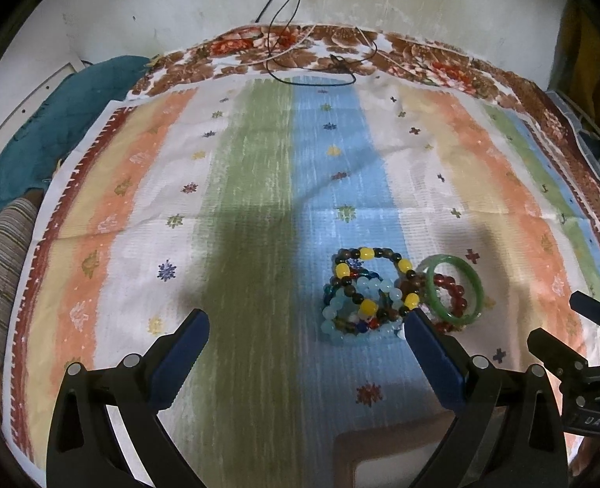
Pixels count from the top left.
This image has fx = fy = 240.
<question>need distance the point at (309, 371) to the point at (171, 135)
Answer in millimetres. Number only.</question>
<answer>404</answer>
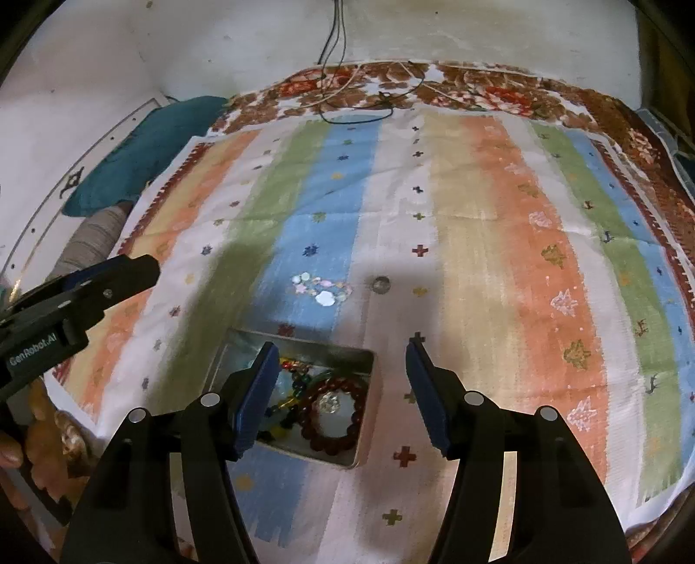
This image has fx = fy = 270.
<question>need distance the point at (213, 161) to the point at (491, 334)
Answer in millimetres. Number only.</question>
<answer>725</answer>
